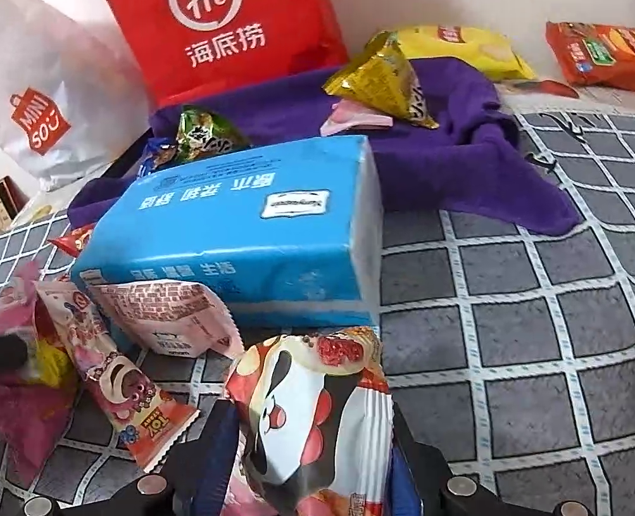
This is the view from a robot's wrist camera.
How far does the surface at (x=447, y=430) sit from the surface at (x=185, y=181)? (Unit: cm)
About 17.4 centimetres apart.

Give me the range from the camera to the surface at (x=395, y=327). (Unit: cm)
About 17.1 centimetres.

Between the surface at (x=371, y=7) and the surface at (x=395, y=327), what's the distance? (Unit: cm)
Close to 45.3 centimetres.

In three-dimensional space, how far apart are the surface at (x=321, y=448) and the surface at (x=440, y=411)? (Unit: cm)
6.8 centimetres or so.

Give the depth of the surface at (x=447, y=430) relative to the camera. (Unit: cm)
It's roughly 13.0 centimetres from the lens.

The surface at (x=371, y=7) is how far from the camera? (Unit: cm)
Maybe 43.6 centimetres.

